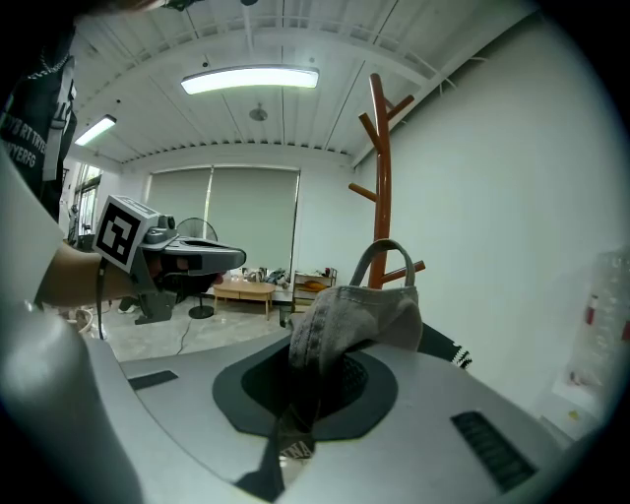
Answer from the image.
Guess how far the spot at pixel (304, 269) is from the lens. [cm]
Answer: 267 centimetres
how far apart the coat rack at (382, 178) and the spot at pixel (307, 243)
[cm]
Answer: 238 centimetres
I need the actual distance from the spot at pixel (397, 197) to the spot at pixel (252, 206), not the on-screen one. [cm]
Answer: 231 centimetres
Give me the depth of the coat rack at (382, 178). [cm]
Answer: 28 centimetres
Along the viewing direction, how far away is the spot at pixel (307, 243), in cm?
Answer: 264 centimetres
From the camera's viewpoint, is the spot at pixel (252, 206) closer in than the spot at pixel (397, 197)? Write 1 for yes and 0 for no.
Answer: 0
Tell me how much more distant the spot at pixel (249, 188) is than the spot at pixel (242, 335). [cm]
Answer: 90 centimetres
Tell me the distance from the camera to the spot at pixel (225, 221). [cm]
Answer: 249 centimetres
